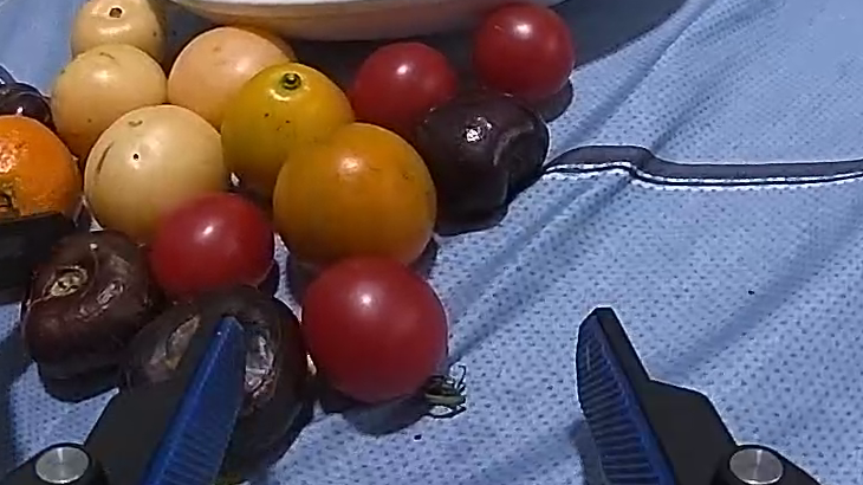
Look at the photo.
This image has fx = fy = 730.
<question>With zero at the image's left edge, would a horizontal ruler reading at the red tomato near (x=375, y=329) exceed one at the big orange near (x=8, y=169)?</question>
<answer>yes</answer>
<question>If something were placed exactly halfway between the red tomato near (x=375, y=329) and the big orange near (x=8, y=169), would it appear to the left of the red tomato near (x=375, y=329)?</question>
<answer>yes</answer>
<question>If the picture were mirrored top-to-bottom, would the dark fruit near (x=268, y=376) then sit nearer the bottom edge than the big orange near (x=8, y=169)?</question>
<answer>no</answer>
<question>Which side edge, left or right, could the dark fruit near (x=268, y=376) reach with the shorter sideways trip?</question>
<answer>left</answer>
